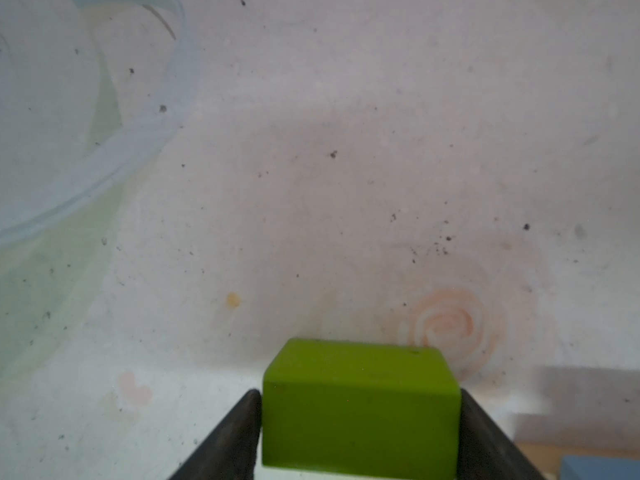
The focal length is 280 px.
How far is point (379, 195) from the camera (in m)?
0.111
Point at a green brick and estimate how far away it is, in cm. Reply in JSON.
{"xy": [361, 404], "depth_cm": 8.4}
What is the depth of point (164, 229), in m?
0.117
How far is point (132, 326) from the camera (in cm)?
12.0
